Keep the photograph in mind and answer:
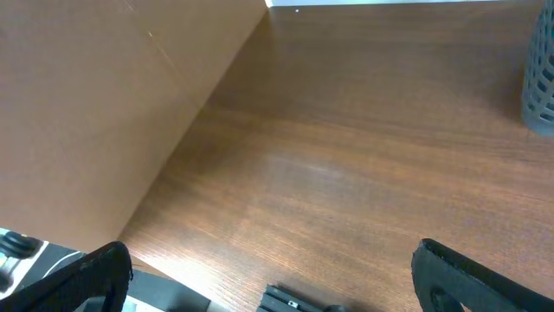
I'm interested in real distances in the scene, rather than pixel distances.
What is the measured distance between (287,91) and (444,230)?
430mm

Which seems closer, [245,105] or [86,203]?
[86,203]

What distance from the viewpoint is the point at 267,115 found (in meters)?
0.648

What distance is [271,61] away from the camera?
2.446ft

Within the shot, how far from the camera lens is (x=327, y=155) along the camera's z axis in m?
0.548

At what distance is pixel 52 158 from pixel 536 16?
95.8 centimetres

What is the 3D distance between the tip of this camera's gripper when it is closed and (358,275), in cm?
38.0

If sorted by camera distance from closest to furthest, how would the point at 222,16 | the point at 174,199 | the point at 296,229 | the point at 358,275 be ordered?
the point at 358,275 → the point at 296,229 → the point at 174,199 → the point at 222,16

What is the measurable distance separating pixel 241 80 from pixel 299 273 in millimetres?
504

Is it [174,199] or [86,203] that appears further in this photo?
[174,199]

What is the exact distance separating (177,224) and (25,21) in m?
0.399

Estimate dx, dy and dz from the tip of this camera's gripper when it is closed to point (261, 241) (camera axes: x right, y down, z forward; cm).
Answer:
(-2.8, 11.5, 40.0)

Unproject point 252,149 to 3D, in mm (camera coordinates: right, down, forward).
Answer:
(-56, -16, 610)

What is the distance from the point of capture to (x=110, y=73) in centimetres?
50.8

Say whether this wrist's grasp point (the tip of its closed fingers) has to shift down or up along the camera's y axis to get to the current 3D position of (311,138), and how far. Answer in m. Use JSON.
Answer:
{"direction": "up", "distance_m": 0.072}

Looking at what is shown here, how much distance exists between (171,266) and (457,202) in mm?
504

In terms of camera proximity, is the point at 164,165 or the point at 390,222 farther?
the point at 164,165

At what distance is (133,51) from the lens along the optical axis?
0.538m

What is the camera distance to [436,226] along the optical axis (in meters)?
0.428

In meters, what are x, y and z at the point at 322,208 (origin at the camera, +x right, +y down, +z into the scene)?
(0.078, 0.091, 0.495)

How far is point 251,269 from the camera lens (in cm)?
47.5

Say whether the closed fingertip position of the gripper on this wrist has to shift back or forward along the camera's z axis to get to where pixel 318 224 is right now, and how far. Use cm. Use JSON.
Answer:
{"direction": "forward", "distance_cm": 38.7}

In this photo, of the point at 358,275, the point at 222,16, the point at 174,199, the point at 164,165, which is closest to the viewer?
the point at 358,275

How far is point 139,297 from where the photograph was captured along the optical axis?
0.516 m

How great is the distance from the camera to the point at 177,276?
1.659 ft

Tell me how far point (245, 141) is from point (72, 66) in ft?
1.097

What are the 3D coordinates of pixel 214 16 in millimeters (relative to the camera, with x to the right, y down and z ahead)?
(-160, -350, 700)
